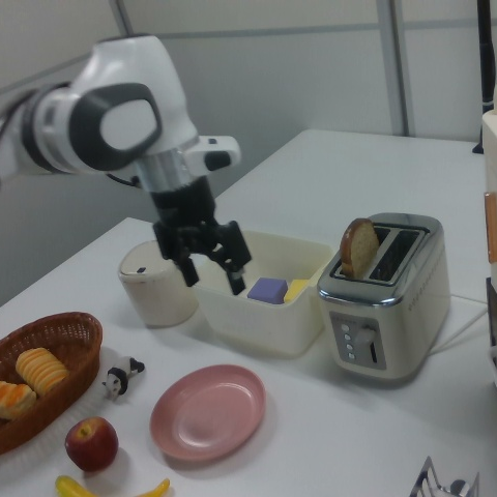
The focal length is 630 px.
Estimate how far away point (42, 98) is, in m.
0.682
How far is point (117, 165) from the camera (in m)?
0.679
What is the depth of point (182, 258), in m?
0.879
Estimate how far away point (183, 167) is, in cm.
75.2
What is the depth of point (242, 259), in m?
0.806
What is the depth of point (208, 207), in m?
0.796
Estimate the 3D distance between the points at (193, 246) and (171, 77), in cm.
22.4
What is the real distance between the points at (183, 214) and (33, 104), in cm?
21.1
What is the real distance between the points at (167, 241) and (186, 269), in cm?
4.8
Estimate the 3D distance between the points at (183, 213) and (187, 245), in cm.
7.1
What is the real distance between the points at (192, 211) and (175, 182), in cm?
4.5
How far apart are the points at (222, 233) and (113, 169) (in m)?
0.162
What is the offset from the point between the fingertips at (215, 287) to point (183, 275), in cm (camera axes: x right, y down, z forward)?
-4.6, -1.5, 1.1
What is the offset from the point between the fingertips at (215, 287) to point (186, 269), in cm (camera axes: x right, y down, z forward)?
-4.2, -2.4, 1.3
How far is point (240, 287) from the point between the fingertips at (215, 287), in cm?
5.8
